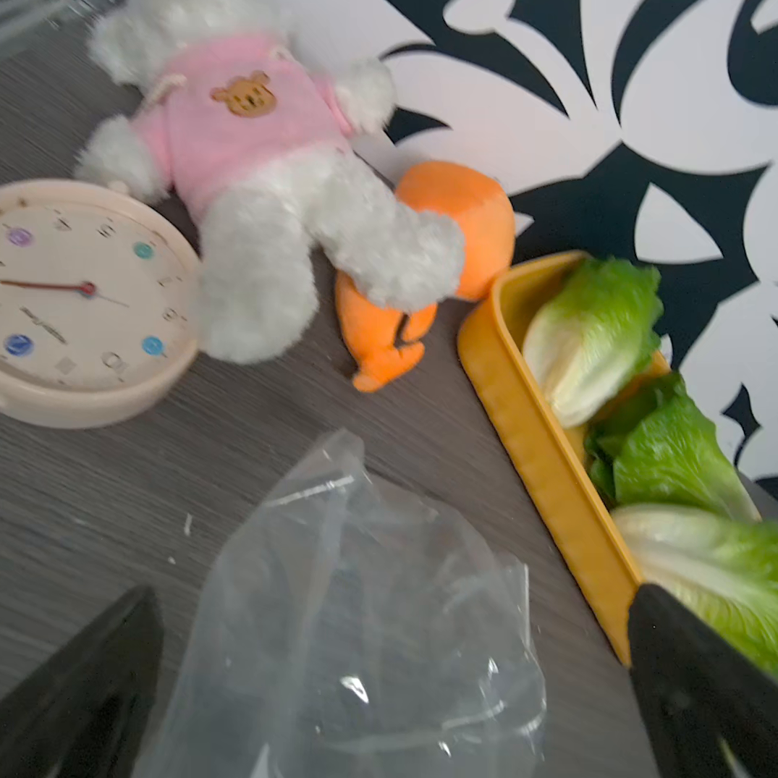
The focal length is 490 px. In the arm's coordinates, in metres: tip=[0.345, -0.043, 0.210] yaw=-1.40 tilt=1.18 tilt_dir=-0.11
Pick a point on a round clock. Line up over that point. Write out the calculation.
Round clock: at (61, 273)
Where the gripper would land: (155, 669)
Error right in the picture ≈ -0.094 m
Error up in the picture ≈ 0.154 m
Picture right, in the arm's axes = (cos(yaw), sin(yaw)) = (cos(-1.40), sin(-1.40)) = (0.170, -0.985)
Picture up, in the arm's axes = (-sin(yaw), cos(yaw)) = (0.985, 0.170)
Move = error right · picture right + error up · picture up = -0.094 · (0.170, -0.985) + 0.154 · (0.985, 0.170) = (0.136, 0.119) m
Target = tip + move = (0.345, -0.043) + (0.136, 0.119) = (0.481, 0.076) m
Distance to move = √(0.136² + 0.119²) = 0.181 m
Already lined up (within 0.02 m)? 0.181 ≥ 0.02, so no
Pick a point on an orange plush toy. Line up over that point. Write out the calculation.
Orange plush toy: at (447, 188)
Where the gripper would land: (155, 669)
Error right in the picture ≈ 0.115 m
Error up in the picture ≈ 0.292 m
Picture right, in the arm's axes = (cos(yaw), sin(yaw)) = (cos(-1.40), sin(-1.40)) = (0.170, -0.985)
Picture up, in the arm's axes = (-sin(yaw), cos(yaw)) = (0.985, 0.170)
Move = error right · picture right + error up · picture up = 0.115 · (0.170, -0.985) + 0.292 · (0.985, 0.170) = (0.307, -0.064) m
Target = tip + move = (0.345, -0.043) + (0.307, -0.064) = (0.652, -0.107) m
Distance to move = √(0.307² + (-0.064)²) = 0.314 m
Already lined up (within 0.02 m)? 0.314 ≥ 0.02, so no
